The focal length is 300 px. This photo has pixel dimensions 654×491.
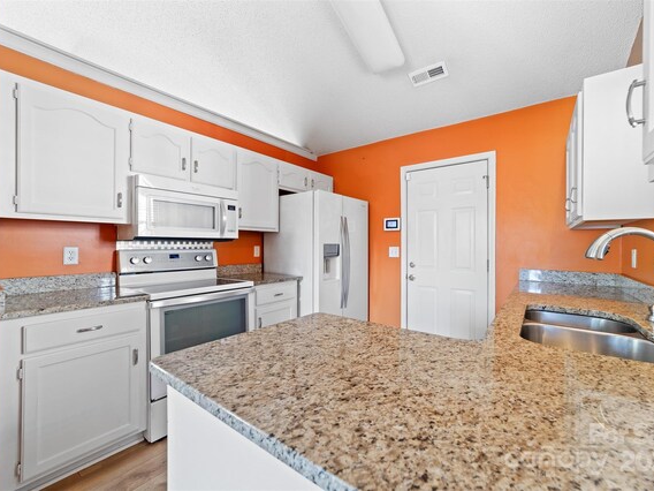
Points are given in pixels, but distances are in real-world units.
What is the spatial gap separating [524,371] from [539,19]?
2.17 metres

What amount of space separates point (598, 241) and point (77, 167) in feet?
8.64

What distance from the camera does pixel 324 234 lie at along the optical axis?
2.92m

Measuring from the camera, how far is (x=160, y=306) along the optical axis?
192 centimetres

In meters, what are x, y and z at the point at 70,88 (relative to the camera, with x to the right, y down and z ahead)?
(-1.73, -1.07, 2.10)

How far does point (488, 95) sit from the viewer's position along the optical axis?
246 cm

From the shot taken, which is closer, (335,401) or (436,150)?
(335,401)

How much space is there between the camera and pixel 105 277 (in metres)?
2.19

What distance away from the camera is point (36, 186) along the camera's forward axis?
1756 mm

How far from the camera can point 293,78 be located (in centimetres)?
251

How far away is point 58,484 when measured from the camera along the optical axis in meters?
1.61

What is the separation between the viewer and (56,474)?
1624 millimetres

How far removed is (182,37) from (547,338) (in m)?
2.80

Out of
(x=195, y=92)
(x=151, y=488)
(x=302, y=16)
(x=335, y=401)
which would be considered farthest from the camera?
(x=195, y=92)

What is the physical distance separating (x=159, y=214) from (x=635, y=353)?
2.66 meters

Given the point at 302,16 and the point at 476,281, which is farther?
the point at 476,281

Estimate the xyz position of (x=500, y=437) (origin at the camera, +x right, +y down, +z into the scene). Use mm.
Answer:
(247, 272, 411)

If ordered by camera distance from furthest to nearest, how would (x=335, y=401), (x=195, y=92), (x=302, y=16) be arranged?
(x=195, y=92) → (x=302, y=16) → (x=335, y=401)

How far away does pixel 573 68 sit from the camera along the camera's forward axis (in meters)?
2.09

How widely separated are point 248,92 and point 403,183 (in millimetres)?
1777

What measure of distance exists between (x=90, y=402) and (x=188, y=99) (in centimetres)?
234

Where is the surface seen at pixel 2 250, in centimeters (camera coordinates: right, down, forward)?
(-189, 3, 183)

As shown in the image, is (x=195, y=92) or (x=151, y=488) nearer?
(x=151, y=488)
